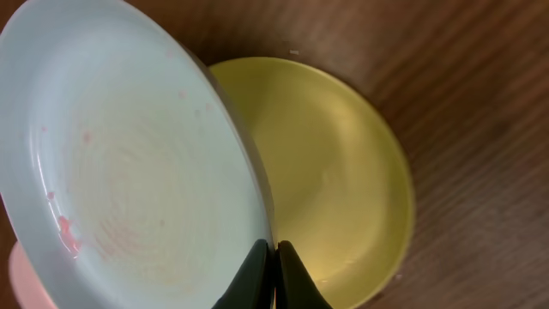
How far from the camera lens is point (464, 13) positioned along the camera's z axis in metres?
0.13

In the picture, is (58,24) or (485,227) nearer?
(58,24)

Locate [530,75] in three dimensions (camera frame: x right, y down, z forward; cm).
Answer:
(12.5, -3.8, 13.3)

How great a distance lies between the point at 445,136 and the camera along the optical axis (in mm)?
151

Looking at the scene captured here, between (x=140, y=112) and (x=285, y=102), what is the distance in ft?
0.28

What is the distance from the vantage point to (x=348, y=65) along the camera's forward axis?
0.512 ft

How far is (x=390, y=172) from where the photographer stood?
0.16 meters

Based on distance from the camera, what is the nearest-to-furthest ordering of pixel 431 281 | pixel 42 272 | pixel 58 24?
1. pixel 58 24
2. pixel 42 272
3. pixel 431 281

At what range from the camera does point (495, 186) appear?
0.15 m

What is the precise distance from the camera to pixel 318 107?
0.16 meters

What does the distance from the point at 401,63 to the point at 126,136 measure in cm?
14.0

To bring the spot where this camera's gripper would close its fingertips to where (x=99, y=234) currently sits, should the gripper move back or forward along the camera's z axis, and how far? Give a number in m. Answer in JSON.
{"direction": "forward", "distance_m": 0.044}

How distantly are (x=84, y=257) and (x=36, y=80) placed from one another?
0.09m

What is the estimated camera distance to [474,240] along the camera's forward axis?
16.1 centimetres

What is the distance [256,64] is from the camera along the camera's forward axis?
0.519ft

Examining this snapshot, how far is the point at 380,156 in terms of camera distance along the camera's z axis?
16.2 cm

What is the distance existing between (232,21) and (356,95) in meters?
0.09

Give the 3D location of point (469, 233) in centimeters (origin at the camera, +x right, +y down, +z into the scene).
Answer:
(11.5, 4.7, 16.0)

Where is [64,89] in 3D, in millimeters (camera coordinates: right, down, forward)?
(-92, -28, 123)

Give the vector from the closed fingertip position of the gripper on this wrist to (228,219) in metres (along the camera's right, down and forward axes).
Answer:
(-0.015, -0.011, 0.005)

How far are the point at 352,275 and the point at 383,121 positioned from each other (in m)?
0.10

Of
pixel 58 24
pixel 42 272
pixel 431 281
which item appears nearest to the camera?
pixel 58 24

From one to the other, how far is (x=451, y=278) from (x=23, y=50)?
0.25 meters

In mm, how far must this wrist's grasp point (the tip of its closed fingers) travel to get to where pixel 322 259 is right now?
109

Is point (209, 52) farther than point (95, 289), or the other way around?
point (209, 52)

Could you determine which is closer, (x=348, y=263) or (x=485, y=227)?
(x=485, y=227)

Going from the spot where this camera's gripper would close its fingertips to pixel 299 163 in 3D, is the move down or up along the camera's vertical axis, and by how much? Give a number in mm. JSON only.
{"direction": "up", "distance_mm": 28}
